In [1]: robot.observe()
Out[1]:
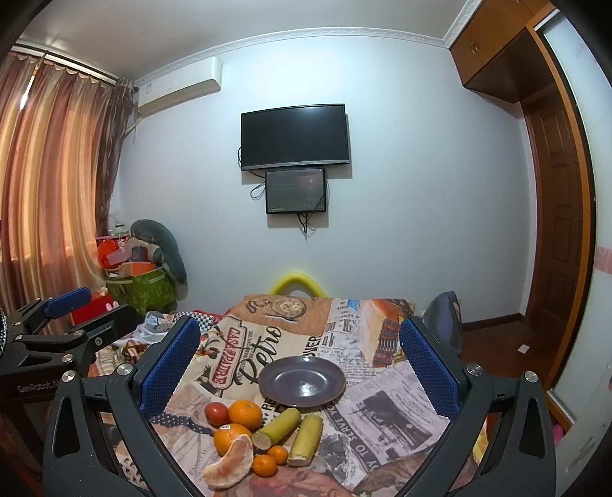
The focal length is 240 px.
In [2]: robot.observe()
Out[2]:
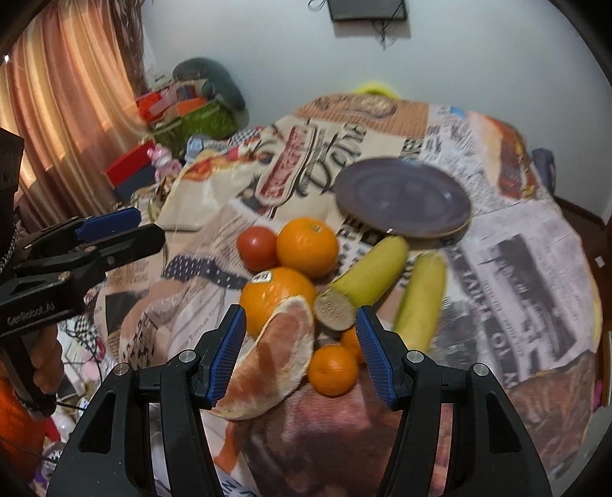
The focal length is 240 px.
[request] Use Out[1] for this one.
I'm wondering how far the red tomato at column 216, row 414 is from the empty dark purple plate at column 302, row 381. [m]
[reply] 0.22 metres.
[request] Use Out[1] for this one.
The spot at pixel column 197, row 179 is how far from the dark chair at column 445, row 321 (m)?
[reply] 2.04 metres.
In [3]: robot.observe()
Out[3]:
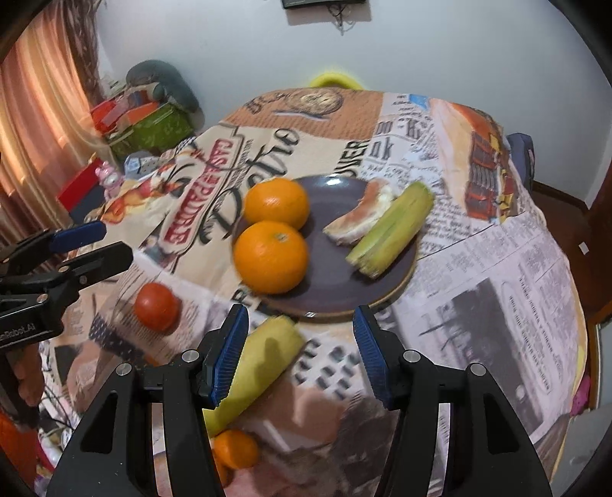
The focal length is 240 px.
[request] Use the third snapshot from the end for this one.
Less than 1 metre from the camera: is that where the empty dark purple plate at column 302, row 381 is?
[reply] Yep.
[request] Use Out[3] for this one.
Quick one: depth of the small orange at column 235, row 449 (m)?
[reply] 0.11 metres.
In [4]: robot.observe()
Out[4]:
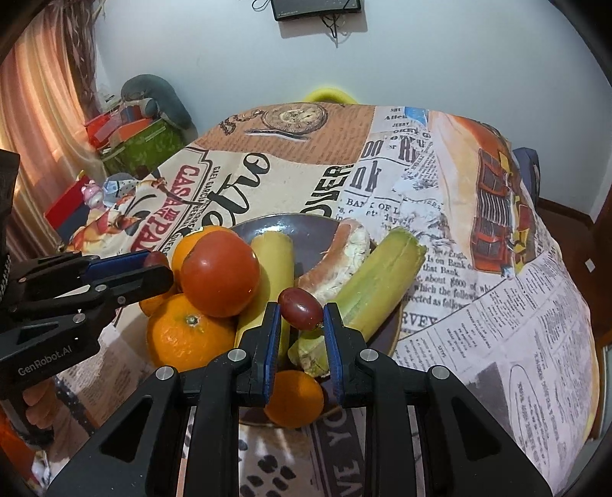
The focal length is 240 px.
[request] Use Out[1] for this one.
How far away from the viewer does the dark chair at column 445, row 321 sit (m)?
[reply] 1.30 metres.
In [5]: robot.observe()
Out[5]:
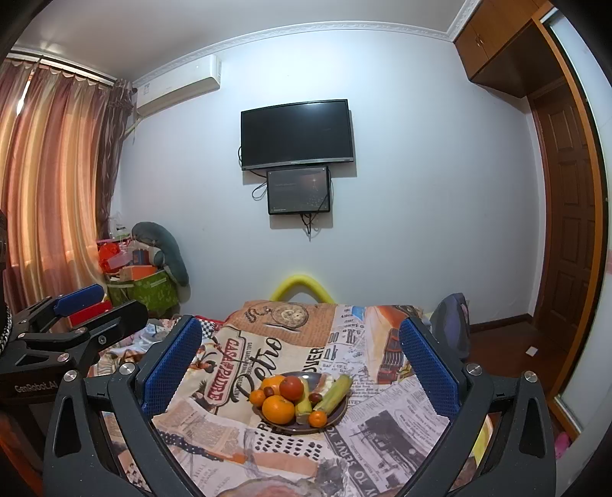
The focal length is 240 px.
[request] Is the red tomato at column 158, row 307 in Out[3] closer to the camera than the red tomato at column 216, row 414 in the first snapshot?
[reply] Yep.
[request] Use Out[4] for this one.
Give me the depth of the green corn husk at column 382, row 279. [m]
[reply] 0.14 metres.
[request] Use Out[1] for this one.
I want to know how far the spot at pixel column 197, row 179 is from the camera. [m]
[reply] 1.62 metres.
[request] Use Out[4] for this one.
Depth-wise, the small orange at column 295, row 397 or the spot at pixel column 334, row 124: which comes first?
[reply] The small orange at column 295, row 397.
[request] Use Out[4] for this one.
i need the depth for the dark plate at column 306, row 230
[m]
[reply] 0.23 metres.
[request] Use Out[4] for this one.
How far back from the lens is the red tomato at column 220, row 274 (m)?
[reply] 0.12 metres.
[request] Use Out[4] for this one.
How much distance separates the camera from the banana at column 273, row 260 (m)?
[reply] 0.16 metres.
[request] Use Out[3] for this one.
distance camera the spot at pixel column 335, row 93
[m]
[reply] 0.47 metres.
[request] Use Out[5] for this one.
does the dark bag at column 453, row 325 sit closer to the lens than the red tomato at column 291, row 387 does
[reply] Nope.
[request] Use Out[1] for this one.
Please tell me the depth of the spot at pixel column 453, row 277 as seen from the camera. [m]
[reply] 1.50 metres.
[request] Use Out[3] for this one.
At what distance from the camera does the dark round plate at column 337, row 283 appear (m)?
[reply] 0.21 metres.
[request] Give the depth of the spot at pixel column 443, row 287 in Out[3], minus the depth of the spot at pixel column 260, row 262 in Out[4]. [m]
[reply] 0.03 metres.
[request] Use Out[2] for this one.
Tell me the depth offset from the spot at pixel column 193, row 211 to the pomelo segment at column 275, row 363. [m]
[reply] -0.22 metres.
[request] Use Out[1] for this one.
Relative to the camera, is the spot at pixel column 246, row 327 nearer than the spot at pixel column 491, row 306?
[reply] Yep.
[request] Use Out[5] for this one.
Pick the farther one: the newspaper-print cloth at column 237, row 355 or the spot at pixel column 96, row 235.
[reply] The spot at pixel column 96, row 235.
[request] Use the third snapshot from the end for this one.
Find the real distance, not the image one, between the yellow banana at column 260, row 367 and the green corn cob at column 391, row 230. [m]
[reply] 0.15 metres.
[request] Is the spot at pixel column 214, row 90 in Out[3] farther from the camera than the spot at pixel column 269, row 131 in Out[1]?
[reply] Nope.
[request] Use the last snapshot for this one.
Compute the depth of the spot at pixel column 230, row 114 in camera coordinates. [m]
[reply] 1.47 metres.
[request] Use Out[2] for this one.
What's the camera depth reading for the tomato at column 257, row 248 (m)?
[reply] 0.24 metres.
